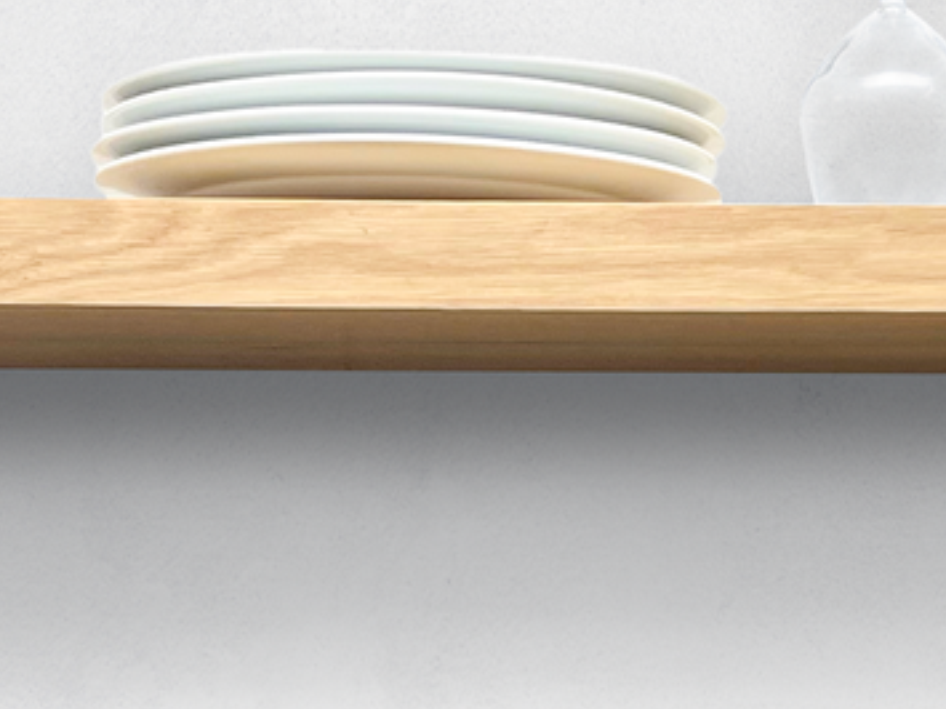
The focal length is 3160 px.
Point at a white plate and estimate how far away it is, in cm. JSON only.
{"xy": [395, 161], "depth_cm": 133.9}
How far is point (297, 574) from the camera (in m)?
1.568
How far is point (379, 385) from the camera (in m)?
1.567
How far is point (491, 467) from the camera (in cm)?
156.6
